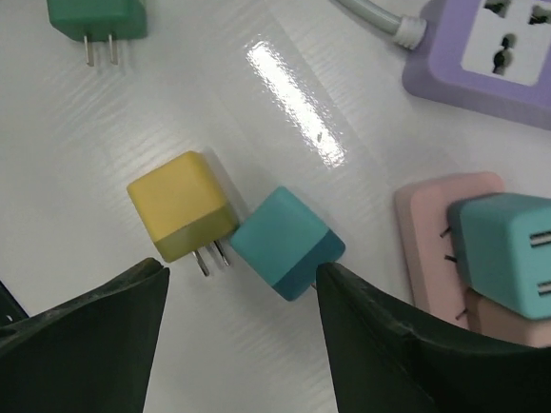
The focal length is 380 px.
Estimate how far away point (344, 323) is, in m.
0.108
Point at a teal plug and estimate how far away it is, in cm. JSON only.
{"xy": [501, 230], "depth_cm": 13.3}
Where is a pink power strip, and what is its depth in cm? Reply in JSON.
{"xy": [422, 203], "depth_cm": 17.3}
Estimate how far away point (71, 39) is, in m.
0.197
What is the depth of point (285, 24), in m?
0.189
